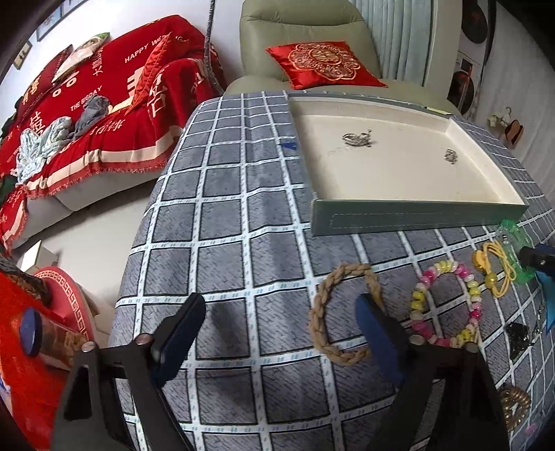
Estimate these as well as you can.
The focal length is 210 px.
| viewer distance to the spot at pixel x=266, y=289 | 5.1 in |
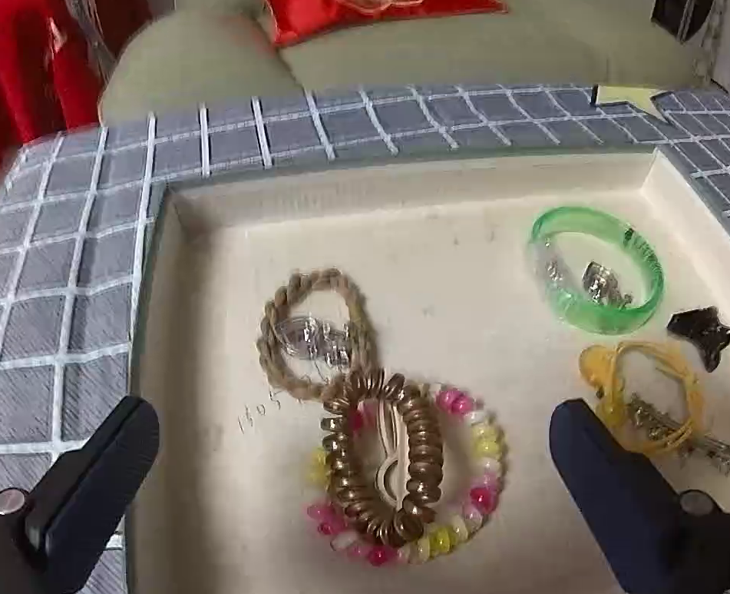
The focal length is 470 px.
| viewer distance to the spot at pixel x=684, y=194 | 9.2 in |
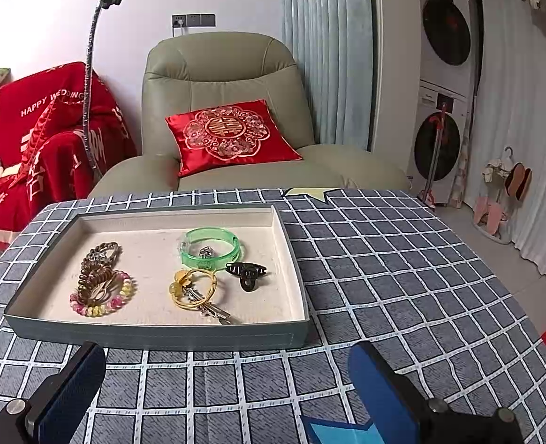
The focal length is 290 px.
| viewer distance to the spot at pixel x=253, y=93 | 48.0 in |
